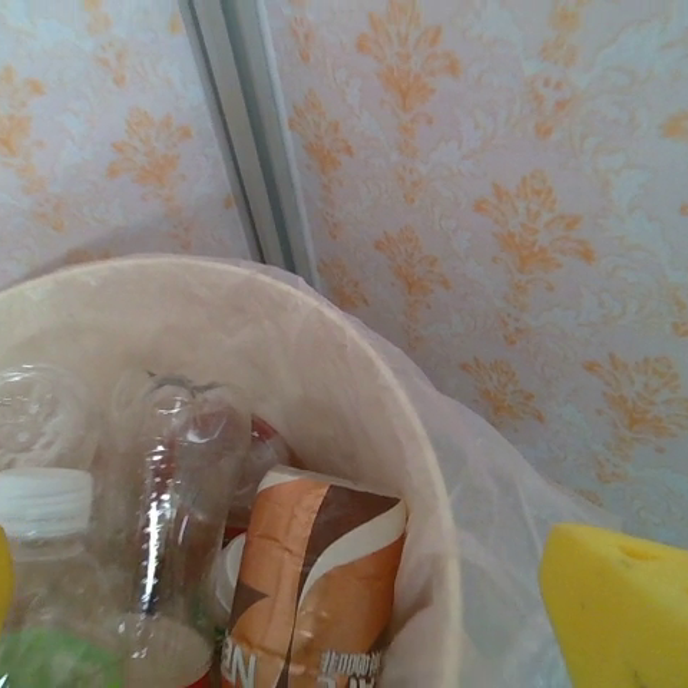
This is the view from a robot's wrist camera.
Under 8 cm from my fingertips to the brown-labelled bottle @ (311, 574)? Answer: no
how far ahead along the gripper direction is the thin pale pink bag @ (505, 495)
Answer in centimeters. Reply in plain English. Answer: Along where the gripper points, the separation between its tips and the thin pale pink bag @ (505, 495) is 6.9 cm.
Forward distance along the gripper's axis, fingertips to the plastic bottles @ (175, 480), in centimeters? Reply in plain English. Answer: Measured along the approach axis, the fingertips are short of the plastic bottles @ (175, 480) by 13.6 cm.
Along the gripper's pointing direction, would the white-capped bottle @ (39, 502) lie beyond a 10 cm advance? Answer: no
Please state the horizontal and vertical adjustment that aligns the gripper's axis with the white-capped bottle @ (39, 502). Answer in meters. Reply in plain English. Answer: The sideways and vertical offset from the gripper's axis to the white-capped bottle @ (39, 502) is 0.078 m to the left and 0.056 m down.
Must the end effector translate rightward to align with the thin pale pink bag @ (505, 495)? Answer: yes
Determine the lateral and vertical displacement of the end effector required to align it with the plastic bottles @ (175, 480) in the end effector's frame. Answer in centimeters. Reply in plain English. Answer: To line the gripper up with the plastic bottles @ (175, 480) in its own frame, it should move 4.6 cm to the left and 10.0 cm down.
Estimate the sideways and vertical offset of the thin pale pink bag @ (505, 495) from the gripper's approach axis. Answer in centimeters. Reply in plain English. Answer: In the end effector's frame, pointing the fingers straight at the thin pale pink bag @ (505, 495) calls for a shift of 7.3 cm to the right and 4.9 cm down.
